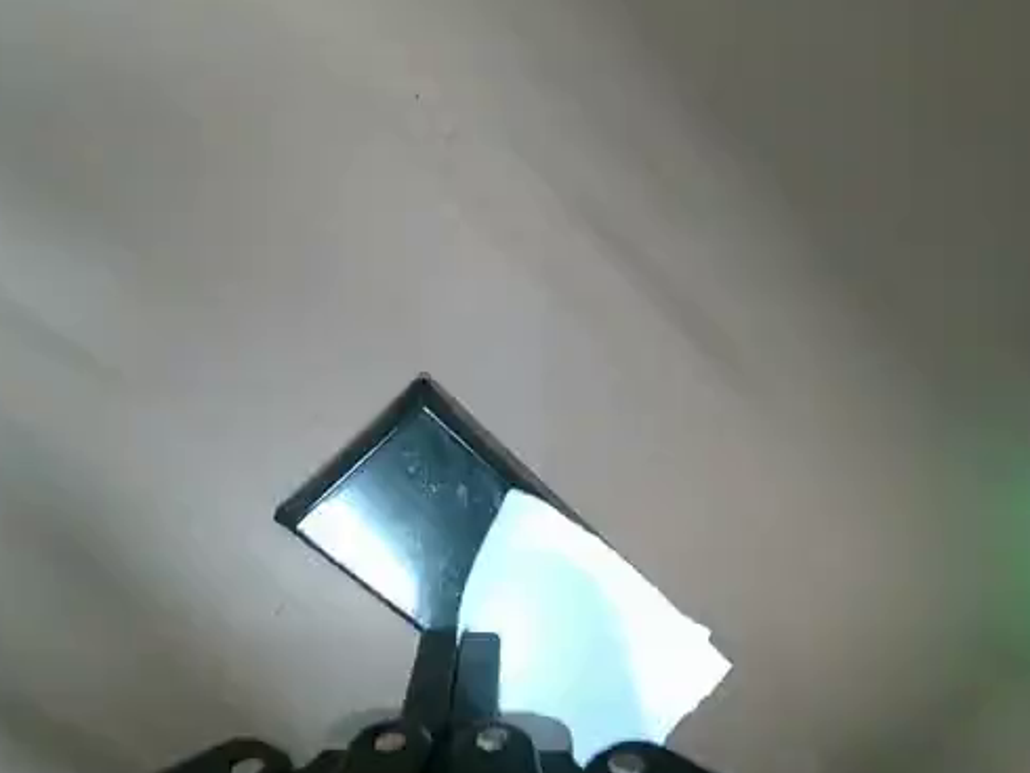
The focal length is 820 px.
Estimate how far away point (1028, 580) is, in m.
0.612
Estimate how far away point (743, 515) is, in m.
0.562
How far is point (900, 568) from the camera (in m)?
0.595
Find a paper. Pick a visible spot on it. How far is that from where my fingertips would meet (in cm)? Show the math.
Where the fingertips would meet: pixel (464, 668), depth ≈ 15.6 cm
Paper: pixel (602, 658), depth ≈ 16.8 cm
Forward = object depth − fingertip depth = 16.8 − 15.6 = 1.2 cm
Right of the fingertips ≈ 2.8 cm
Down from the fingertips ≈ 0.2 cm
Straight-line distance = √(forward² + right² + down²) = √(1.2² + 2.8² + 0.2²) = 3.1 cm
